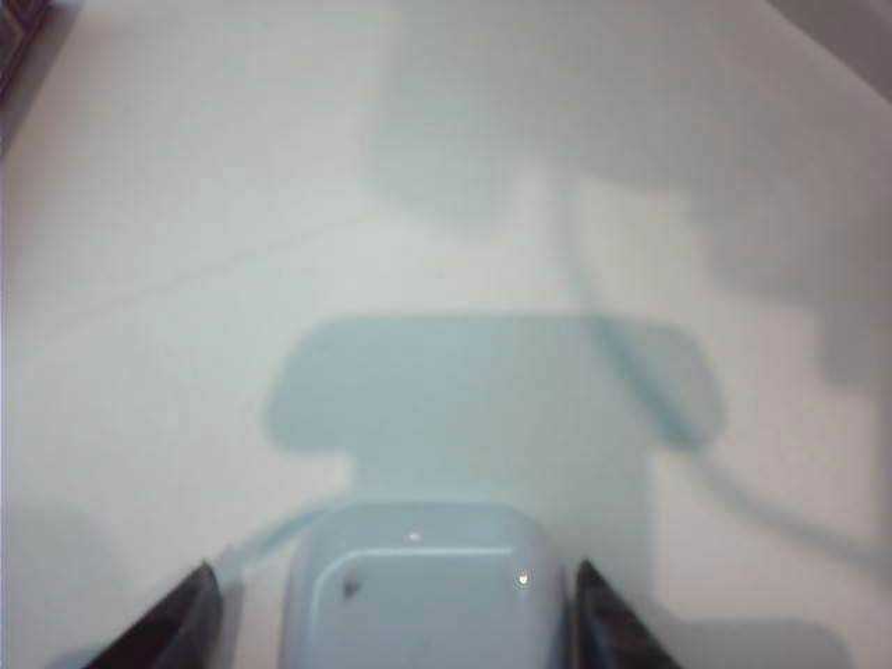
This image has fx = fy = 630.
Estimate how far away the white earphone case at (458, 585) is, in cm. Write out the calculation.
True span ≈ 4.6 cm
Endpoints: (286, 585), (563, 585)
Span in the image = 563 - 286 = 277 px
Depth = focal length * true span / span in the image = 630 * 4.6 / 277 = 10.5 cm
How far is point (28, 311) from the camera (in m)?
0.120
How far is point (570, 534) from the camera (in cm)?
11.4
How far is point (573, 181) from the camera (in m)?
0.136
